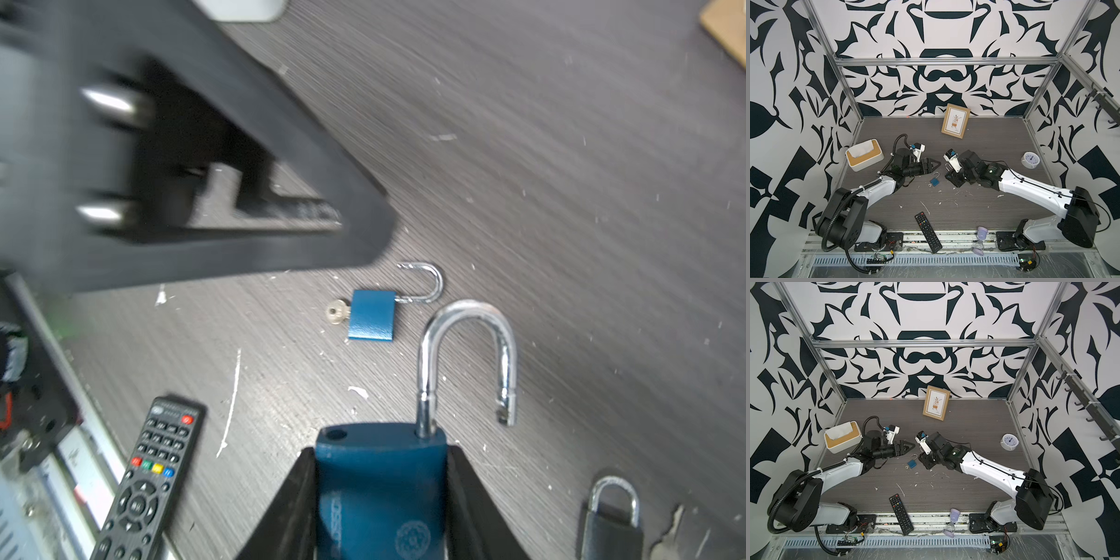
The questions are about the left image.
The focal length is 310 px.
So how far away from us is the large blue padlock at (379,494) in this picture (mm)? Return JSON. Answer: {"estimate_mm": 79}
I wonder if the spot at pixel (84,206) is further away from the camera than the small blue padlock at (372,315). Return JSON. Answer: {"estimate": false}
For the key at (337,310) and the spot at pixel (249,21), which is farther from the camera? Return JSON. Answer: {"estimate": "spot at pixel (249,21)"}
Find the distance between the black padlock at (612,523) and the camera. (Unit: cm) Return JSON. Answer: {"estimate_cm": 18.2}
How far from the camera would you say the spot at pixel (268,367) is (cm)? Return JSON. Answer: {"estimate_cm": 26.0}
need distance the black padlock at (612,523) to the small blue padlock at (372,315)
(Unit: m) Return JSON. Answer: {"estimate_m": 0.191}
